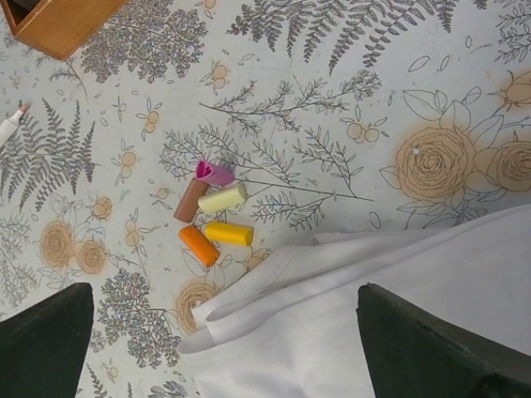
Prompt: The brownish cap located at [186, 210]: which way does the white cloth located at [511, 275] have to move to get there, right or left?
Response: left

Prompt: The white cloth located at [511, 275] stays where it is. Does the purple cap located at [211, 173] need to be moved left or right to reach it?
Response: right

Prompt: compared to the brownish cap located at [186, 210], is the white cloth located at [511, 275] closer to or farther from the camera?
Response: closer

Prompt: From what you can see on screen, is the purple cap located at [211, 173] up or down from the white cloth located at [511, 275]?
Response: up

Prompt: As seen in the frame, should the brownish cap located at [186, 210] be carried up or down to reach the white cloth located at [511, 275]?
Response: down

